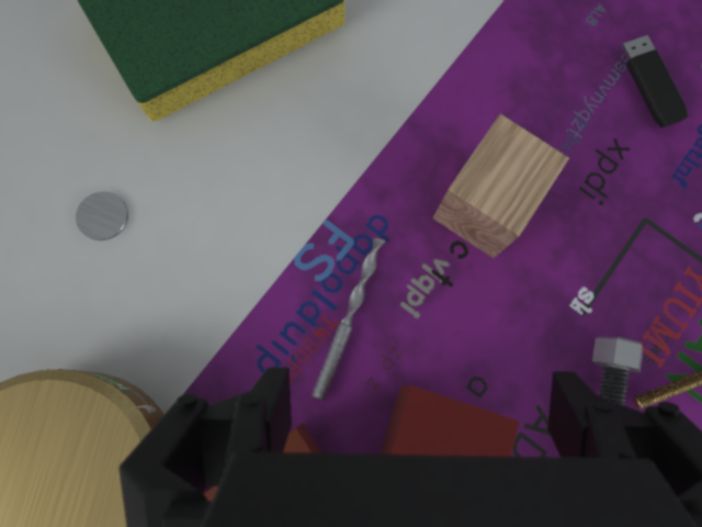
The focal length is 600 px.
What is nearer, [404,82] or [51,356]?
[51,356]

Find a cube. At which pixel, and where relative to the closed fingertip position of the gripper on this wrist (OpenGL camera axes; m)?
[445,427], offset (0.016, -0.023, -0.055)

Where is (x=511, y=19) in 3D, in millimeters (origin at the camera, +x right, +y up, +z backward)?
(82, 125, -305)

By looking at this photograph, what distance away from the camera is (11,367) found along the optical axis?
0.27m

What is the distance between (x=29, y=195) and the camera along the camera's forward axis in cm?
28.1

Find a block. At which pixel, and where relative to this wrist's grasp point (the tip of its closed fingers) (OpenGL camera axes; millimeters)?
[500,187], offset (41, 68, -75)

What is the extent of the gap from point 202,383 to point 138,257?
0.06 m

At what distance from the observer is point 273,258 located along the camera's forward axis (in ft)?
0.91

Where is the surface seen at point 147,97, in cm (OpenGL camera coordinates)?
(-8.9, 7.2, -26.7)

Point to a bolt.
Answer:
[616,365]

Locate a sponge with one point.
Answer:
(201, 42)

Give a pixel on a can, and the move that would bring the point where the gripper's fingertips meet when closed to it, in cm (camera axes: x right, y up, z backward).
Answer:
[38,452], offset (-13.2, -3.1, -5.8)

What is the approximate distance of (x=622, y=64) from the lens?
0.987ft

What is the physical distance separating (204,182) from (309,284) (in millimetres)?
69

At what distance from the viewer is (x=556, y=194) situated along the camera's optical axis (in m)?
0.29

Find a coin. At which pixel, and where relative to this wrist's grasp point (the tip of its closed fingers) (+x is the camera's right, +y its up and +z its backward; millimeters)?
(102, 215), offset (-131, 59, -111)

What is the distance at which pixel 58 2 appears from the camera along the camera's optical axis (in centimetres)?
30.1

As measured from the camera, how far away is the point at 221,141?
0.945 feet

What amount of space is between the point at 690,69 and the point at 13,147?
13.09 inches

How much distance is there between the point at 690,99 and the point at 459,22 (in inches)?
4.84

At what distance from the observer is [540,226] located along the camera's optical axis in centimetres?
28.2
